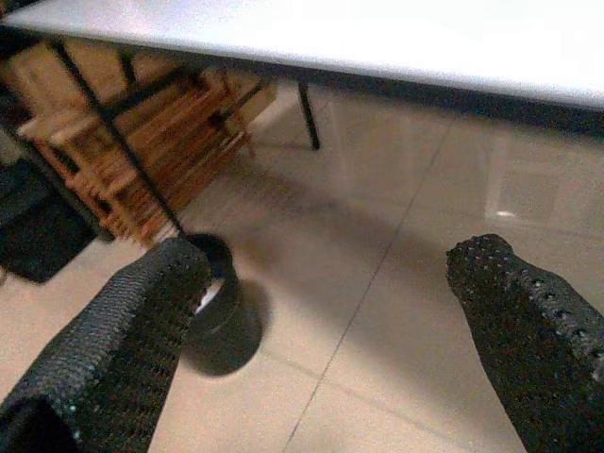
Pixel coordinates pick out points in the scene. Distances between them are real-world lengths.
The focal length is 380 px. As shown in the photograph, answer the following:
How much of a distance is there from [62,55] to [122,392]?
0.94 meters

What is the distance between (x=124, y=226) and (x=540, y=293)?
4.555 ft

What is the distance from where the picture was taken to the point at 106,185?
41.97 inches

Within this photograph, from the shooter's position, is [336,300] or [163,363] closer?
[163,363]

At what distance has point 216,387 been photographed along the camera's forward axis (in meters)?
0.87

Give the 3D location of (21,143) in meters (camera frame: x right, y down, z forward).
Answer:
(-0.793, -0.217, 1.066)

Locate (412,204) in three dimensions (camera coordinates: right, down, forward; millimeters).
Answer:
(302, -47, 1054)

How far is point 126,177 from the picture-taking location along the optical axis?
107.1 cm

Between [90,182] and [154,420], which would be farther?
[90,182]

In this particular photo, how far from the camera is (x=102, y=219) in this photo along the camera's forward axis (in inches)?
48.91

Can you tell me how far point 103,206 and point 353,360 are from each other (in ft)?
3.10

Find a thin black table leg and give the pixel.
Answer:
(308, 113)

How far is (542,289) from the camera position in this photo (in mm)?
69

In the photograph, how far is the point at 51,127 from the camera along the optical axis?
3.263 ft

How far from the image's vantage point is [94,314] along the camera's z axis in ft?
0.22

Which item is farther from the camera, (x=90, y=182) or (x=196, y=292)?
(x=90, y=182)

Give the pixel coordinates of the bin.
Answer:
[224, 295]

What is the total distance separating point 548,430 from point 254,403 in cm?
85.0

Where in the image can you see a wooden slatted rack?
(142, 123)

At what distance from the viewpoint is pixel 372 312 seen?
882 millimetres
